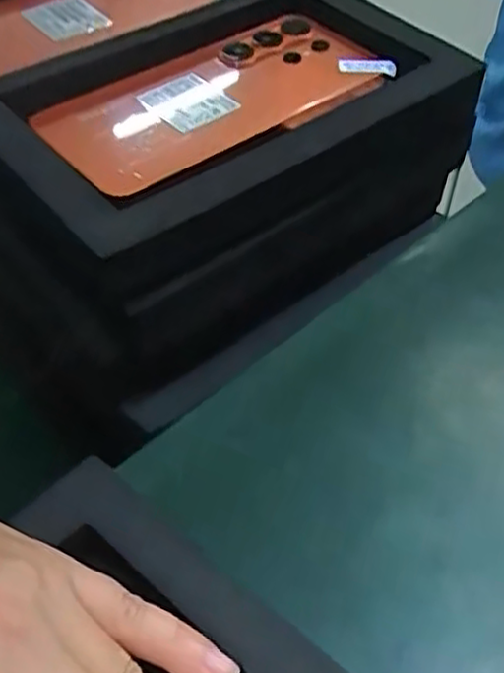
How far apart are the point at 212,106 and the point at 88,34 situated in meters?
0.103

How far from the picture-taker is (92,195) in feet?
0.946

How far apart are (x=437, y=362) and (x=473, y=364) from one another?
16 millimetres

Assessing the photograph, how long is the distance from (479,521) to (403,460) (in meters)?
0.038

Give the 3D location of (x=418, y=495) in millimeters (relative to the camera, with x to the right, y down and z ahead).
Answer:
(66, 62, 276)

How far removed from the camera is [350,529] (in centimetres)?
26.8

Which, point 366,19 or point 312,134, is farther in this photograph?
point 366,19

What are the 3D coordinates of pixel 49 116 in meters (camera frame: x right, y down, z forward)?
(-0.096, -0.105, 0.348)

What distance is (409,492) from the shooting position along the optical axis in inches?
10.92

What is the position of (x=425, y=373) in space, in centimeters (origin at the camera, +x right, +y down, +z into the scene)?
(7.8, 1.7, 31.5)

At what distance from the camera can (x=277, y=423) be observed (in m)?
0.298

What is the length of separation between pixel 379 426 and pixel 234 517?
2.90 inches

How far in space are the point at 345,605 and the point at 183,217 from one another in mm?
154

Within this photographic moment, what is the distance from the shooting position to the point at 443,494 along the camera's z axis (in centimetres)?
27.7

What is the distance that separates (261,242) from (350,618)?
0.153 meters

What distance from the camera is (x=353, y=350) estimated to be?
325mm

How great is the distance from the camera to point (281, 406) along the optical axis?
30.4 cm

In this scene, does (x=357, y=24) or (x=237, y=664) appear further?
(x=357, y=24)

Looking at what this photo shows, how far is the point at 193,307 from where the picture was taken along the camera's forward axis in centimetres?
30.4

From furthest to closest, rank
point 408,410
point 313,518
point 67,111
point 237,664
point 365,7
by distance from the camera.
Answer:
point 365,7 > point 67,111 > point 408,410 > point 313,518 > point 237,664

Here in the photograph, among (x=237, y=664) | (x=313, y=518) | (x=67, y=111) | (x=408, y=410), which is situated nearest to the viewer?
(x=237, y=664)

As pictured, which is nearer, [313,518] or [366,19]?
[313,518]

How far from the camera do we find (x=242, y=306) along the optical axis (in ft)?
1.077
